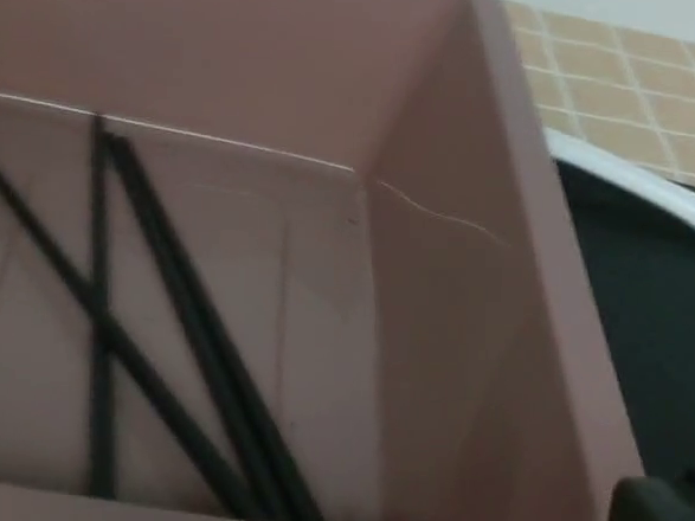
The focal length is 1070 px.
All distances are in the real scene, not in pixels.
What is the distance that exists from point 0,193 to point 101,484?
13.3 centimetres

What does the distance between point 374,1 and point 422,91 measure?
3.8cm

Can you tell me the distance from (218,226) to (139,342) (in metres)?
0.071

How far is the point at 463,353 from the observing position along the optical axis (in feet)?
1.032

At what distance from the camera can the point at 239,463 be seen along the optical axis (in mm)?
322

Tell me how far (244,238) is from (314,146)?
63mm

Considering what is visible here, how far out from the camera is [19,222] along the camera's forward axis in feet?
1.229

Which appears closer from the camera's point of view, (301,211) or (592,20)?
(301,211)

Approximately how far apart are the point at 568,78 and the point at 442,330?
0.941 ft

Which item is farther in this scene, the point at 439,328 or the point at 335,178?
the point at 335,178

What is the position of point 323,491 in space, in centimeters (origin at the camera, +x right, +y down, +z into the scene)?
(-0.7, 7.1, 32.4)

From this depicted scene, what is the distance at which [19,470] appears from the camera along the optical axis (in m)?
0.297

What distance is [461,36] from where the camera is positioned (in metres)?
0.395

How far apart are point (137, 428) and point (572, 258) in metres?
0.137

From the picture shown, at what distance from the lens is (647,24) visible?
2.145 ft

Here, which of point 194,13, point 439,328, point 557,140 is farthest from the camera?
point 557,140

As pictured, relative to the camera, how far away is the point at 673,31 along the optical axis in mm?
658

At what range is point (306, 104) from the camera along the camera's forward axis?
1.419 feet

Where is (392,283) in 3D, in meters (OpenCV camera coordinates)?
(0.016, 0.008, 0.386)

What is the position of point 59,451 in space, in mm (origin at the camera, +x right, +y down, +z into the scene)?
(-84, 56, 306)

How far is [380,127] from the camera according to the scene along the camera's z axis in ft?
1.433

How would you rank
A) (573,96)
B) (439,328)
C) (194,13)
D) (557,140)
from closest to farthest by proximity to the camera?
(439,328), (194,13), (557,140), (573,96)

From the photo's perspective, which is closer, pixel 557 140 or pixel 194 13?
pixel 194 13
